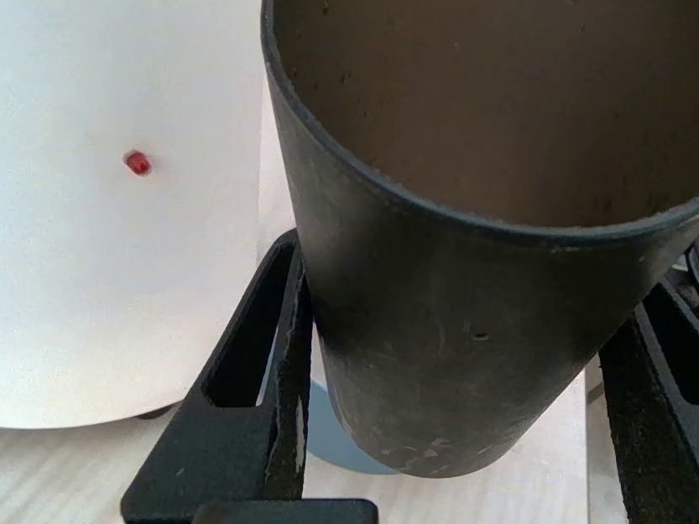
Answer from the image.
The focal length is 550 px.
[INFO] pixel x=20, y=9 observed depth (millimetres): 128
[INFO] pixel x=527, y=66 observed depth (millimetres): 144
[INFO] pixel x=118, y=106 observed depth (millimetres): 150
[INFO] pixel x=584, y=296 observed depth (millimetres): 85
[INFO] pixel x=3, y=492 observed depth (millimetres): 228
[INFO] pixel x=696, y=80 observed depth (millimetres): 105
